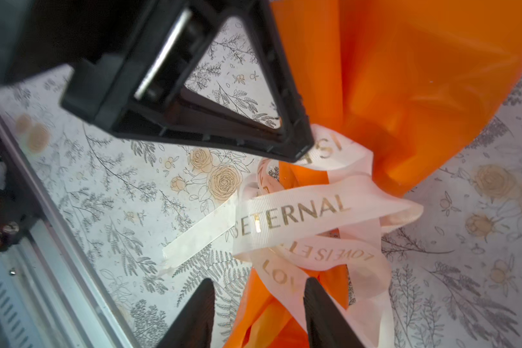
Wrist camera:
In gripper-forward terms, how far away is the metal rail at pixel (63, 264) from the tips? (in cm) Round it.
Roughly 13 cm.

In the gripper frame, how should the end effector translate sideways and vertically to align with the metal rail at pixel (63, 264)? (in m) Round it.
Move the gripper 0.24 m left and 0.13 m down.

